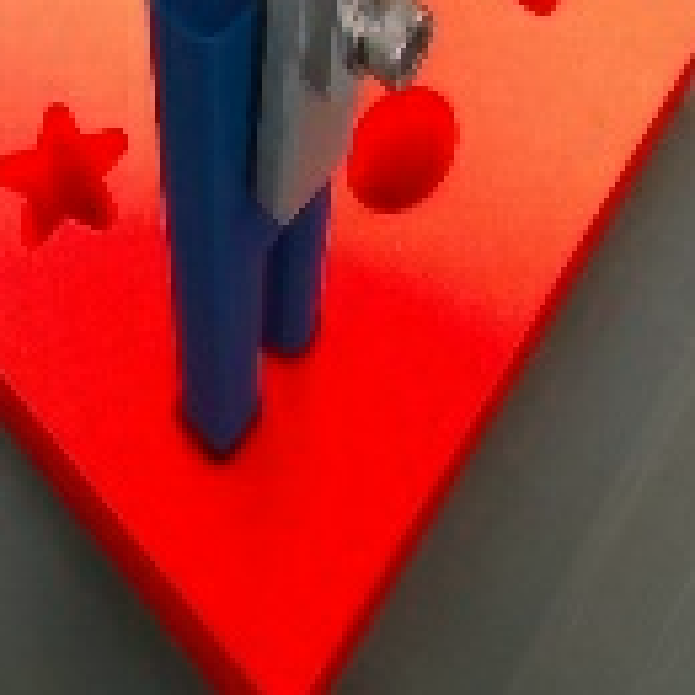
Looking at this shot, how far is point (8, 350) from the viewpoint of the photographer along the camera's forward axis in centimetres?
19.9

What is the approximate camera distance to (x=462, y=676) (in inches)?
9.22

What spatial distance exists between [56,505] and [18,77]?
0.10 m

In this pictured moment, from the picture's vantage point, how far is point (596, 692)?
237mm

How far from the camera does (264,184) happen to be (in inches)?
5.20

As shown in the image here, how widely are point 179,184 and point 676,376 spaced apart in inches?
7.53

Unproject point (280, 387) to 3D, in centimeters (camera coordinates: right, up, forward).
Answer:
(-1.7, -0.7, 20.4)

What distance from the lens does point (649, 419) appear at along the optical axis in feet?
0.88

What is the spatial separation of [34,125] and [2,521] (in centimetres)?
8.7

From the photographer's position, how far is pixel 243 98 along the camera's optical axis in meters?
0.12

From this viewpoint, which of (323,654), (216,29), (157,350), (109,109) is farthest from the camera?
(109,109)

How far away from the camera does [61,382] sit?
198 mm

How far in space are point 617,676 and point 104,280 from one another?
156mm

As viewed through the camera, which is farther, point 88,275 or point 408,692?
point 408,692

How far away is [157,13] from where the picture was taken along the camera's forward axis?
11.6cm

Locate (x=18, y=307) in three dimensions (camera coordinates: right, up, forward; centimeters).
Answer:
(-8.4, 0.7, 20.4)

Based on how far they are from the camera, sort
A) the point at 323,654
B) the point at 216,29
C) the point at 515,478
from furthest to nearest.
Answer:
1. the point at 515,478
2. the point at 323,654
3. the point at 216,29

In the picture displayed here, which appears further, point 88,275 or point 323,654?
point 88,275

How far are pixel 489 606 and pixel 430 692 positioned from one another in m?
0.03

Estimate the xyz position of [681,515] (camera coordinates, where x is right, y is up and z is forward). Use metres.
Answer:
(0.093, -0.035, 0.259)

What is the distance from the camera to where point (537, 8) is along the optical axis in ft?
0.98

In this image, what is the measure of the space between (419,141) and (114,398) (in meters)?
0.11
